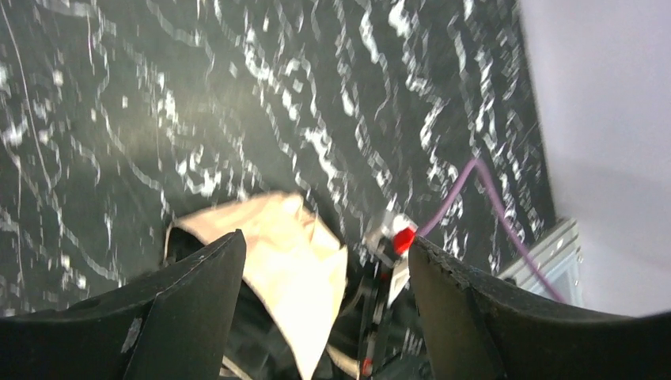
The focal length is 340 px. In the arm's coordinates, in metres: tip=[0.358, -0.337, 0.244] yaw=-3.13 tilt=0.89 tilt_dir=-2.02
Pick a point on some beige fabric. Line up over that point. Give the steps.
Beige fabric: at (297, 253)
Spot straight below the gripper: (220, 190)
Error right in the picture ≈ 0.034 m
Error up in the picture ≈ -0.040 m
Picture right, in the arm's axes = (cos(yaw), sin(yaw)) = (cos(-3.13), sin(-3.13)) = (-1.000, -0.012)
Picture up, in the arm's axes = (-sin(yaw), cos(yaw)) = (0.012, -1.000)
Move = error right × picture right + error up × picture up = 0.034 × (-1.000, -0.012) + (-0.040) × (0.012, -1.000) = (-0.034, 0.040) m
New position = tip + move = (0.358, -0.337) + (-0.034, 0.040) = (0.324, -0.297) m
Length of the move = √((-0.034)² + 0.040²) = 0.052 m
Already lined up (within 0.02 m)? 0.052 ≥ 0.02, so no
